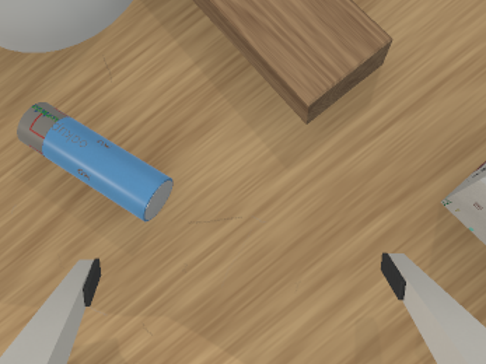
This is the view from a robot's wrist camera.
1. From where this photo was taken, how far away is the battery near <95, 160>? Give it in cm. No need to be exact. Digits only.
20
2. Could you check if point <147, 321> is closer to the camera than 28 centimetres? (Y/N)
Y
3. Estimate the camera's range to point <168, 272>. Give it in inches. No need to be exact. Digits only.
8
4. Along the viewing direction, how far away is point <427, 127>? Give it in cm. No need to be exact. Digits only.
21
